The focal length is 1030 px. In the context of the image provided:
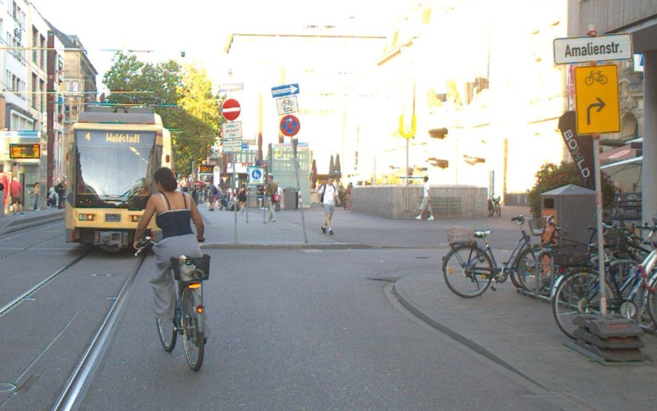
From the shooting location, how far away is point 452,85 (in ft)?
263

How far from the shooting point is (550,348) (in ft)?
34.3

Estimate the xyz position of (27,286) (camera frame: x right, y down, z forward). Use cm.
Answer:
(-487, 126, 1632)

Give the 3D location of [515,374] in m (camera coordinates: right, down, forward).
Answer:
(1.70, 1.47, 9.62)

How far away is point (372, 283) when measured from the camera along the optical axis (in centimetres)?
1787

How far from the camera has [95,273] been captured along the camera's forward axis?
19.0 m

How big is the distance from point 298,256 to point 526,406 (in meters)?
16.6

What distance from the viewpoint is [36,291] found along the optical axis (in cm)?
1545

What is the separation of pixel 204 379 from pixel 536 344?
12.1ft

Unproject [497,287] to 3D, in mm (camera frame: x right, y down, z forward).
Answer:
(2432, 1124, 15168)

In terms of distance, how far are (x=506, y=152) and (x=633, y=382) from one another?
220 ft

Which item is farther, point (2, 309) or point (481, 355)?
point (2, 309)

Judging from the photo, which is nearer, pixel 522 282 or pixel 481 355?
pixel 481 355

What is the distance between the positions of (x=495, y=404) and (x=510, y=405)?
13cm

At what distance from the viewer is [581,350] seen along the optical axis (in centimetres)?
1029

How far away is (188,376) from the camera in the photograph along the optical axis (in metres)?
8.57

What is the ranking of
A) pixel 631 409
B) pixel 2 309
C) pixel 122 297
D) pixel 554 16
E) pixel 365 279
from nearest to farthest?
pixel 631 409, pixel 2 309, pixel 122 297, pixel 365 279, pixel 554 16

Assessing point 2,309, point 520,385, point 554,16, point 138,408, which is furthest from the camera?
point 554,16

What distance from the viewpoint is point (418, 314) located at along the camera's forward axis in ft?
45.0

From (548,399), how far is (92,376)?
3682mm

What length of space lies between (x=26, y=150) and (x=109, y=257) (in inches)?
1291

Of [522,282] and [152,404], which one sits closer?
[152,404]

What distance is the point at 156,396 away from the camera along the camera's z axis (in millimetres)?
7732
